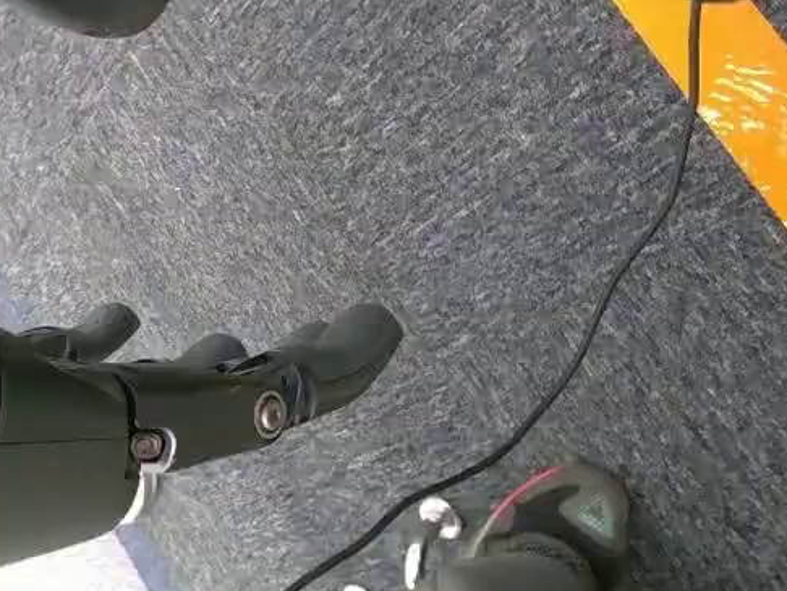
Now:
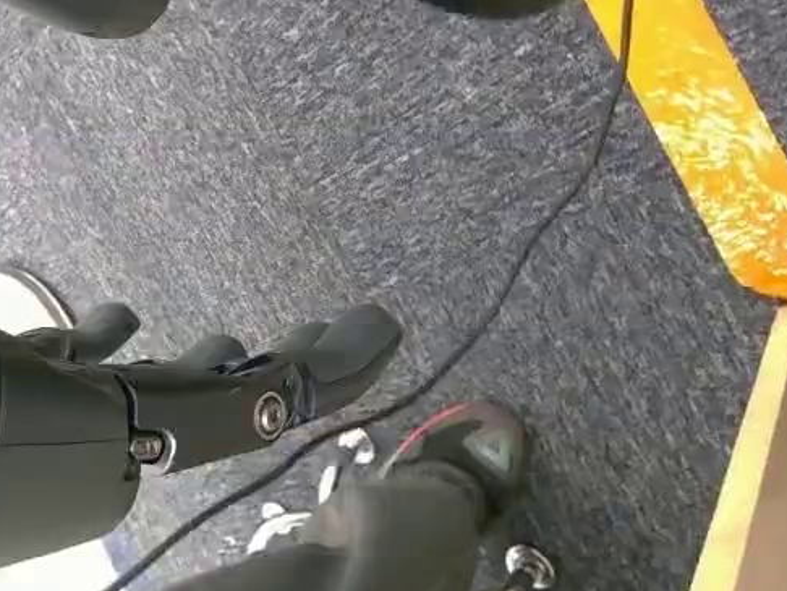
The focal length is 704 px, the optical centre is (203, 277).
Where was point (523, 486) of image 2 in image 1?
[633, 556]
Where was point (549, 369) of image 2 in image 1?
[647, 424]
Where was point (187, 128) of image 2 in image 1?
[235, 201]
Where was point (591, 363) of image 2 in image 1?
[695, 414]
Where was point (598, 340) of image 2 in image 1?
[700, 389]
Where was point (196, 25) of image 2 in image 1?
[238, 99]
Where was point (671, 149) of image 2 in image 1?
[756, 178]
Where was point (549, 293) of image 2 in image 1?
[637, 342]
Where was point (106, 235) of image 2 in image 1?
[160, 314]
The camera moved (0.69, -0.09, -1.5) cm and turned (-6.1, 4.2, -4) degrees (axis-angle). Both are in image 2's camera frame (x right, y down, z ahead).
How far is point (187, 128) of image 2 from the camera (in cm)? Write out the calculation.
Same point in image 1: (235, 201)
Lens distortion: small
With the camera's turn undone = (235, 201) rotated by (6.1, -4.2, 4) degrees = (191, 125)
Parallax in x = 191 - 187 = 4 px, too small to triangulate
Estimated depth ~ 83.7 cm
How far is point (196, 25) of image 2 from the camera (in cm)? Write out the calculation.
Same point in image 1: (238, 99)
Lens distortion: small
With the camera's turn undone = (238, 99) rotated by (6.1, -4.2, 4) degrees = (202, 18)
Parallax in y = 18 - 25 = -7 px, too small to triangulate
Estimated depth ~ 77.1 cm
